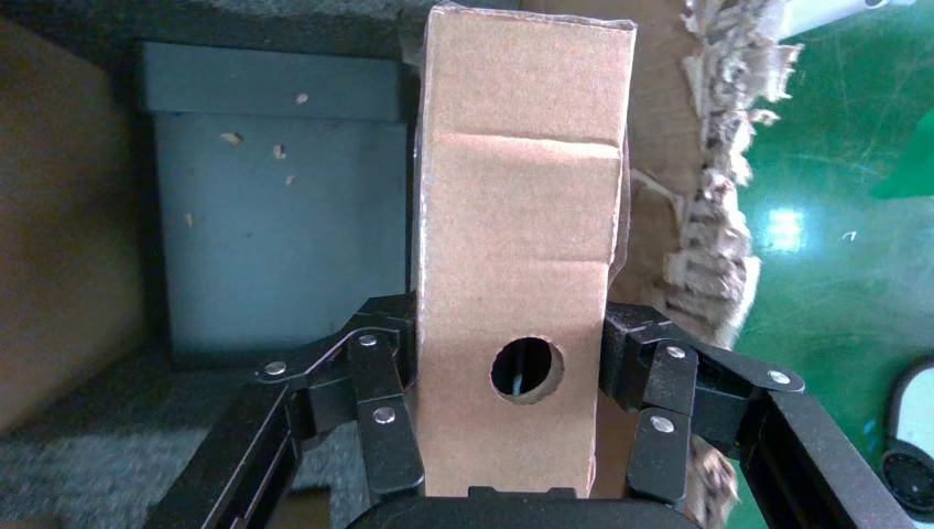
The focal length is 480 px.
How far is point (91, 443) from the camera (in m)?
0.235
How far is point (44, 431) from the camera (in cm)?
24.1
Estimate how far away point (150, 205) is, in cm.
31.8
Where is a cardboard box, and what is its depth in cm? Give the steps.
Pixel: (523, 192)
Endpoints: (419, 248), (612, 256)
Apparent span = √((612 − 419)² + (256 − 248)²) = 193 px
Actual span ≈ 5.0 cm
Distance from the camera = focal length × actual span / apparent span = 480 × 5.0 / 193 = 12.4 cm
